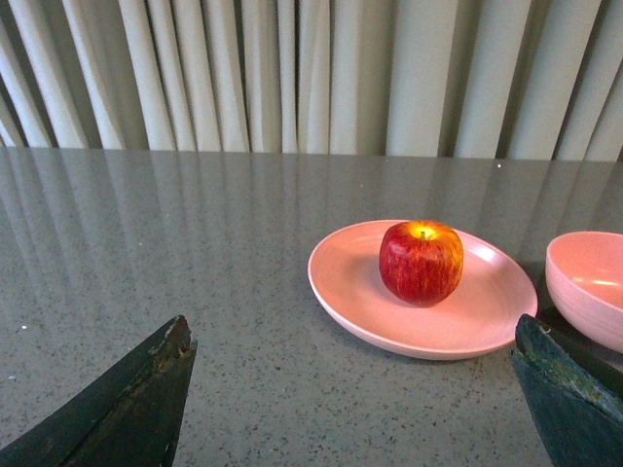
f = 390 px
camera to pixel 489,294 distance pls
13.6 inches.
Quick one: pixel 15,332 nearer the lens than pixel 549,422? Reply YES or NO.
NO.
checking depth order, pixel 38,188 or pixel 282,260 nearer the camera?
Pixel 282,260.
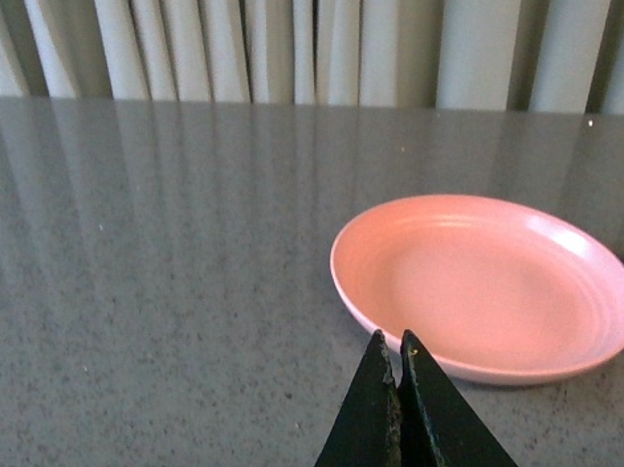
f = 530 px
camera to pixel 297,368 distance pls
11.8 inches.
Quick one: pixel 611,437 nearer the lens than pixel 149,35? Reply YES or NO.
YES.
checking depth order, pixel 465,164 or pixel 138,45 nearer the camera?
Pixel 465,164.
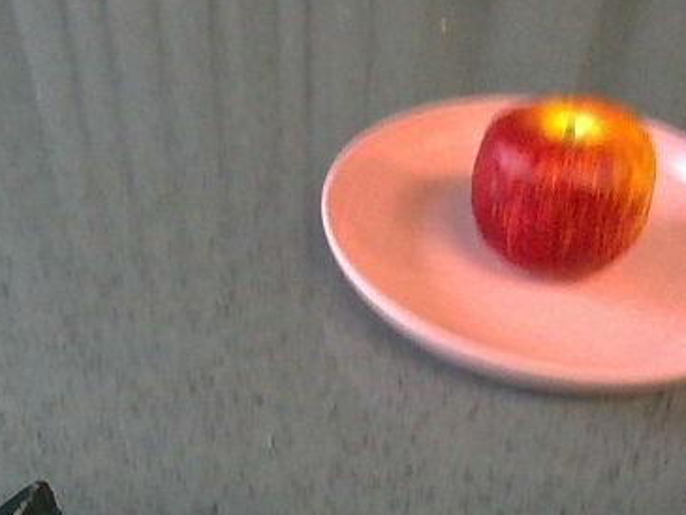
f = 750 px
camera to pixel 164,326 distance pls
11.9 inches.
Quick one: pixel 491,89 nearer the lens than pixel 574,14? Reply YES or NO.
YES.
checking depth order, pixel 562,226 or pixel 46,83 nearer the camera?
Pixel 562,226.
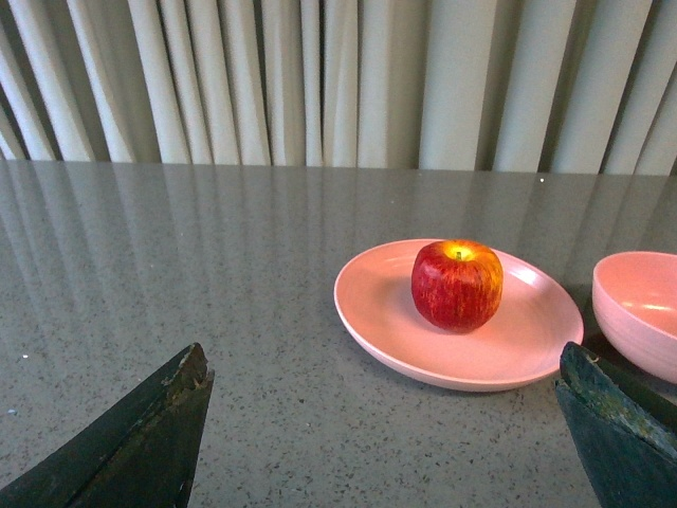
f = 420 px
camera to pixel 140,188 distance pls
24.6 inches.
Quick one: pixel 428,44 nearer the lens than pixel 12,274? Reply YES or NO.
NO.
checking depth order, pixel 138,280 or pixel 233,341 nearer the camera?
Pixel 233,341.
